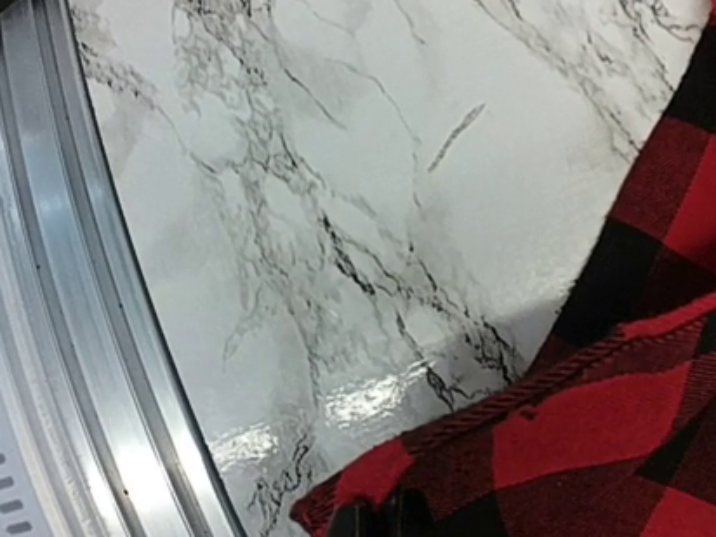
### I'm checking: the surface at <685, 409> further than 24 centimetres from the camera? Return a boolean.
false

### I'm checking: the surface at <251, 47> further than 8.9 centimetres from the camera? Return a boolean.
true

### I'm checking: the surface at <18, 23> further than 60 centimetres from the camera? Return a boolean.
false

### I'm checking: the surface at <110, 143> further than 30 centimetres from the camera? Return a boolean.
false

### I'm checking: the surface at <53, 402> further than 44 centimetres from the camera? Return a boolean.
false

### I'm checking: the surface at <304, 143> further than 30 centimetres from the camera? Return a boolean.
false

